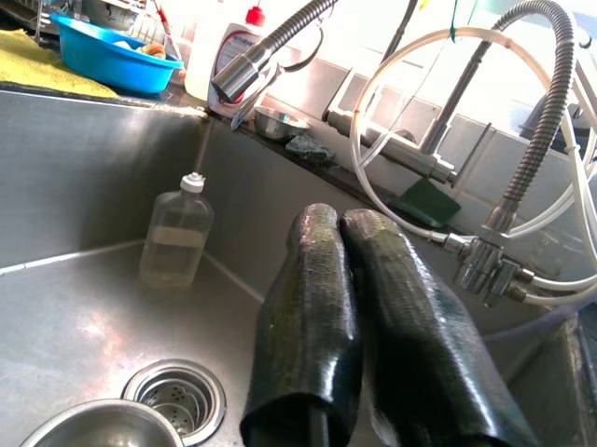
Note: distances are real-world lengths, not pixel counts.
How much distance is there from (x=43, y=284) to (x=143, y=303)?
0.120m

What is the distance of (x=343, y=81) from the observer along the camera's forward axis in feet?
1.601

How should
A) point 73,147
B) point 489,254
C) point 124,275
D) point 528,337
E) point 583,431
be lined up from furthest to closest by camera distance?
point 124,275
point 73,147
point 528,337
point 489,254
point 583,431

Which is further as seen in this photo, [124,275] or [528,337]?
[124,275]

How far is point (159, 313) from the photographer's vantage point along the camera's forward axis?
49.2 centimetres

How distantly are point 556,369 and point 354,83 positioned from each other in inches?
15.16

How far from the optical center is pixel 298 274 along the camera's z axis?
2.47 inches

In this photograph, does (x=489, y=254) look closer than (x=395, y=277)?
No

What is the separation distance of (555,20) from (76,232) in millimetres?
575

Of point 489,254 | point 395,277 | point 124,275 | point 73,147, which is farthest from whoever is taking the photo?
point 124,275

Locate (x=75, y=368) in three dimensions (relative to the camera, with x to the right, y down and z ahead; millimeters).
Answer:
(-236, 158, 385)

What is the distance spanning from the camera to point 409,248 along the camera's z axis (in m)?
0.073

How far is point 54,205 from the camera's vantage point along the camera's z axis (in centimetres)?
45.2

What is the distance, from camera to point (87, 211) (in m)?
0.491

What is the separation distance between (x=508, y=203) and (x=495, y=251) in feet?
0.124

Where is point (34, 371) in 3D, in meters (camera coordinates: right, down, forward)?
(-0.264, 0.153, 0.366)

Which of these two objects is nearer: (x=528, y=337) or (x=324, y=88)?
(x=528, y=337)

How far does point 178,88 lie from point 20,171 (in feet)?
0.912

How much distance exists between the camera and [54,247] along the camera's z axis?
481mm

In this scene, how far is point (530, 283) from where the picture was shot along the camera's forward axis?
28.0 centimetres

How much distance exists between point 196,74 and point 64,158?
263 mm

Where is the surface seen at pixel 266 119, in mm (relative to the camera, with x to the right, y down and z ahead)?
(-47, -143, 533)

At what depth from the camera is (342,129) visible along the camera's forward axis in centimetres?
47.9
